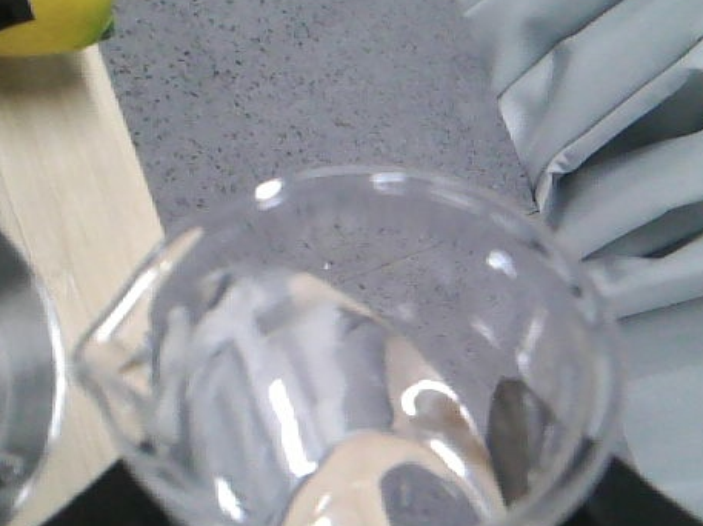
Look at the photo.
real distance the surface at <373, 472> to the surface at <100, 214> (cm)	17.4
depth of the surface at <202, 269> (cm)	11.3
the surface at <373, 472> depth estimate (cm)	9.1
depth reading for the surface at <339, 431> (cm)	9.6
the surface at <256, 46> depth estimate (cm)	34.7
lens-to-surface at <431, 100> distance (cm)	45.5
